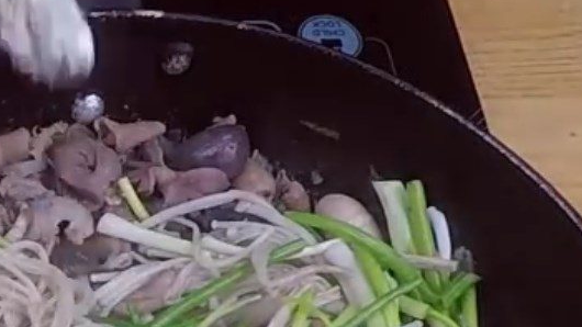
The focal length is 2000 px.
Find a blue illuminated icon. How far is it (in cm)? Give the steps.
Position in the image: (332, 33)
Edges: (301, 23), (362, 43)
Size in the image = √((362 − 301)² + (43 − 23)²) = 64 px
True size ≈ 2.5 cm
Depth = focal length × true size / size in the image = 2000 × 2.5 / 64 = 78.1 cm
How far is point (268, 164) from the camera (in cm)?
74.0
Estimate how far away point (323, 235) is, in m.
0.715
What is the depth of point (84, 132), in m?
0.715
